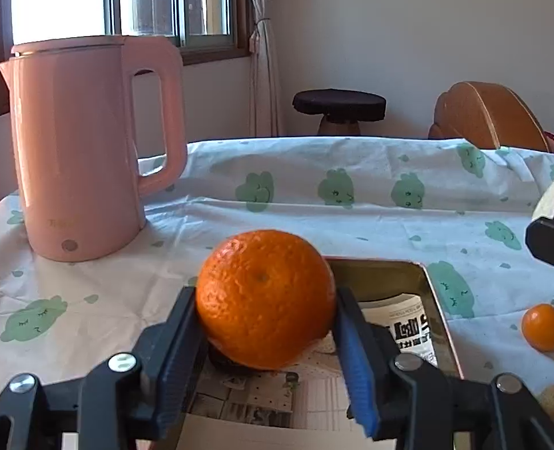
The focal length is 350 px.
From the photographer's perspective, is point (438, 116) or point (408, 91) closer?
point (438, 116)

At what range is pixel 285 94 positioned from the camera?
250.9 cm

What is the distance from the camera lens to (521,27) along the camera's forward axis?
1737mm

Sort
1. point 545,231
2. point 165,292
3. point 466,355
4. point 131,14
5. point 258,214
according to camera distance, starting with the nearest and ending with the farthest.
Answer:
point 545,231 < point 466,355 < point 165,292 < point 258,214 < point 131,14

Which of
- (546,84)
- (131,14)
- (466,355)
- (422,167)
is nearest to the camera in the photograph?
(466,355)

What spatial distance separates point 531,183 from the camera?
1.339ft

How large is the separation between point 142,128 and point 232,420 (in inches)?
54.73

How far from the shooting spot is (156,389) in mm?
71

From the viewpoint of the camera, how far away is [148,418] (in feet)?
0.21

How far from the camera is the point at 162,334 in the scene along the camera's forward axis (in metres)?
0.09

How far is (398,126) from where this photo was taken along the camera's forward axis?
2405mm

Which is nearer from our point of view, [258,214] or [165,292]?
[165,292]

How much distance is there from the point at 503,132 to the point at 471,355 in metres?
1.27

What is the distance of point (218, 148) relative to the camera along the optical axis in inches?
17.00

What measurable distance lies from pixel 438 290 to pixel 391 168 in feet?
0.63

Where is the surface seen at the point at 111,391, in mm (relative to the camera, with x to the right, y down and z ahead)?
(-36, 37, 65)

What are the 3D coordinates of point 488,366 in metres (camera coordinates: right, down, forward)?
(0.151, 0.102, 0.202)

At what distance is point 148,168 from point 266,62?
2060 mm

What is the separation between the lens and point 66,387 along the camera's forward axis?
69 mm

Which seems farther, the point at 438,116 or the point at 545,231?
the point at 438,116

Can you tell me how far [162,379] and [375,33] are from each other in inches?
101.90

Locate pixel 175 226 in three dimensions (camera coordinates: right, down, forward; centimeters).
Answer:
(-11.0, 0.2, 36.9)

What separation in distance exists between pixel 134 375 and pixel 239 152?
0.37m
